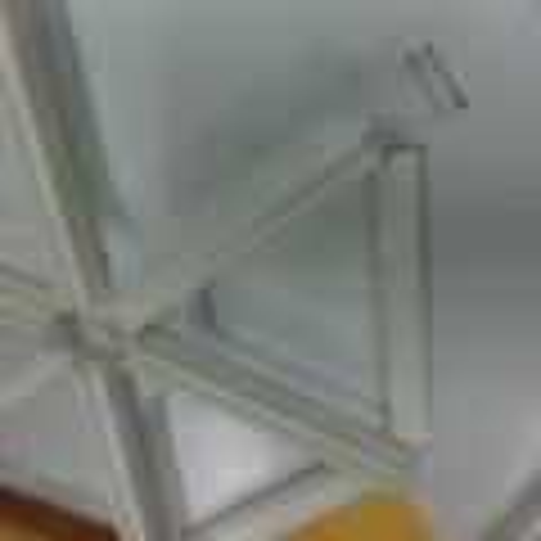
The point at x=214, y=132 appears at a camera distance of 0.164 m.
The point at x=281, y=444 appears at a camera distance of 0.200 m.
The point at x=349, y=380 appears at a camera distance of 0.188 m.
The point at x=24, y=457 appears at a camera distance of 0.215 m.
